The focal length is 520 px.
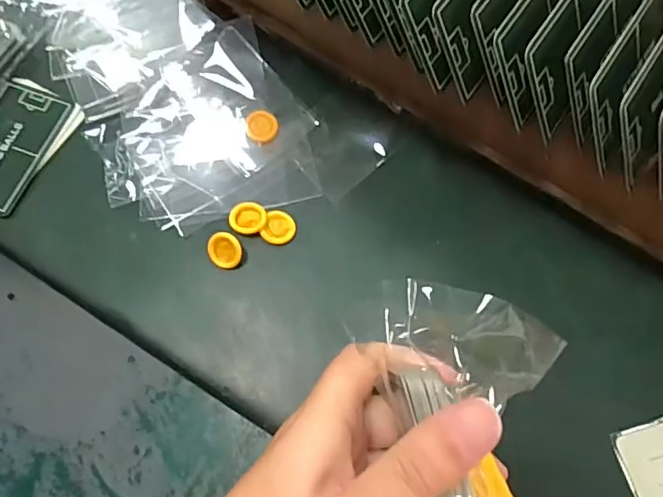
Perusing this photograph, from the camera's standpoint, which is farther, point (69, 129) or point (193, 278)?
point (69, 129)

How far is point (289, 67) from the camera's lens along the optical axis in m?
0.333

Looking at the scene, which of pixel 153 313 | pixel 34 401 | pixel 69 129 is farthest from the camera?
pixel 34 401

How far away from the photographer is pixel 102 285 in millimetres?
294

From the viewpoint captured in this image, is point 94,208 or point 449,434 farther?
point 94,208

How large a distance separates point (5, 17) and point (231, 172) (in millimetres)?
184

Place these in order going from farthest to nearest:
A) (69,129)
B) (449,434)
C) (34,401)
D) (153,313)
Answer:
(34,401) → (69,129) → (153,313) → (449,434)

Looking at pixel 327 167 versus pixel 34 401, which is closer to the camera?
pixel 327 167

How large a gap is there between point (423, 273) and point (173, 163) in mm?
162

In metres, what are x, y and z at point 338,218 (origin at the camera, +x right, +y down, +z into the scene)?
(0.004, -0.018, 0.304)

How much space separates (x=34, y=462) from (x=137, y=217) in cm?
90.7

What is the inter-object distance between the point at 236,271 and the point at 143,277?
0.053m

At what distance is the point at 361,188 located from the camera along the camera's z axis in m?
0.309

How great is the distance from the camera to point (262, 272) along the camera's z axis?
29.6 centimetres

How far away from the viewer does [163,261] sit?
0.299 m

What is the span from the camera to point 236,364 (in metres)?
0.282

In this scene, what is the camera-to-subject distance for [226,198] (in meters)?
0.306

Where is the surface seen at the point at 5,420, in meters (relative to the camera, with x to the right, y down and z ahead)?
(-0.625, 0.329, 1.001)

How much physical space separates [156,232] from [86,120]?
9.3cm

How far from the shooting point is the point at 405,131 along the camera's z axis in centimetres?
31.8

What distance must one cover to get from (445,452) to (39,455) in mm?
1068

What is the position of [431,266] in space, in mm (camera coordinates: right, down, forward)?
(58, 10, 296)

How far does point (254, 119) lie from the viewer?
0.321 metres
